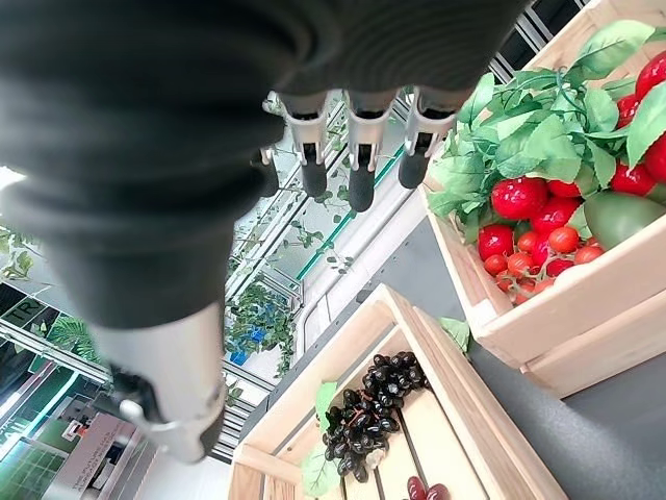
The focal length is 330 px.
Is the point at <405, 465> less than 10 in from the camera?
no
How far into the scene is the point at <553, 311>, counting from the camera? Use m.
Approximately 0.228 m.
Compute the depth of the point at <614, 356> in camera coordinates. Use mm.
It's 250 mm away.
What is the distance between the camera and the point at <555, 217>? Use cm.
Looks like 33.5 cm.
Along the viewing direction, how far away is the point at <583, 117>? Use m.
Roughly 0.280 m.
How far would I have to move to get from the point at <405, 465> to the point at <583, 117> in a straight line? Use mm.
Close to 383 mm.
